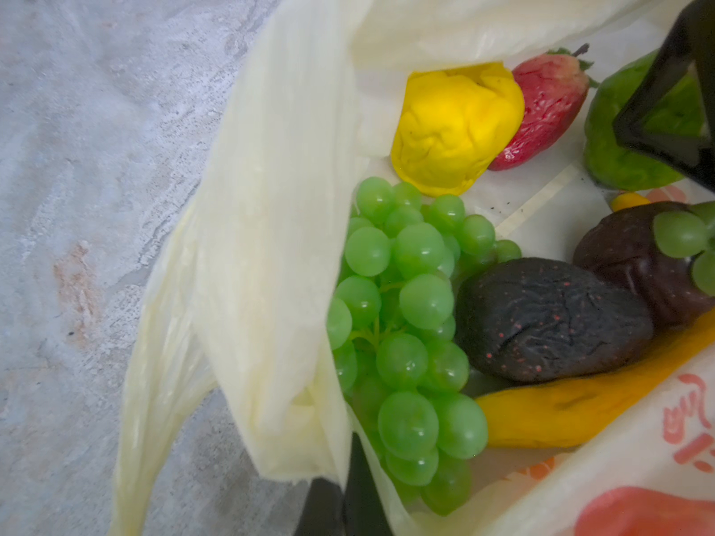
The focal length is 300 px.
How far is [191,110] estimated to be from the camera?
0.676ft

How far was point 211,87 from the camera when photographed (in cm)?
21.5

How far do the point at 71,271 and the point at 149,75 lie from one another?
0.143 m

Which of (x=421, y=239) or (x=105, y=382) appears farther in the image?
(x=105, y=382)

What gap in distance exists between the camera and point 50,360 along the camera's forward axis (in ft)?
0.468

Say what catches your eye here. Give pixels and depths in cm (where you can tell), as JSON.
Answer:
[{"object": "yellow citrus", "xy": [454, 125], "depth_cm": 14.6}, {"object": "strawberry", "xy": [537, 106], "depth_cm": 18.3}, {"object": "banana", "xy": [598, 404], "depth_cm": 12.6}, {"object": "loose bag handle", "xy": [157, 395]}, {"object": "bumpy green citrus", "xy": [604, 134], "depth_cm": 18.7}, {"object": "dark avocado", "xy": [546, 320], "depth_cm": 12.5}]

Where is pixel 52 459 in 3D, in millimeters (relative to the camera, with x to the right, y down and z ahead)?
(-137, 81, 129)

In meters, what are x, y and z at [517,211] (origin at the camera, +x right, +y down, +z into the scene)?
(0.103, -0.034, 0.199)

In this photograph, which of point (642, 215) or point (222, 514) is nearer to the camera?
point (222, 514)

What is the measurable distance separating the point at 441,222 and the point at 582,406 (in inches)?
3.68

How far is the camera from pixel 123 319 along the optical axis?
0.153 m

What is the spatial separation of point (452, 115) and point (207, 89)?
17.5 cm

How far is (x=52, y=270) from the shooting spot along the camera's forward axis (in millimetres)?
158

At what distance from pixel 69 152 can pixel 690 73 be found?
314 mm

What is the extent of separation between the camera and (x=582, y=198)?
0.208m

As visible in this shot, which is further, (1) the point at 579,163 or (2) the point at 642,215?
(1) the point at 579,163

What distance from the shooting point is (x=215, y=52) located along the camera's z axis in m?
0.227

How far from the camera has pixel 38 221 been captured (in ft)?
0.549
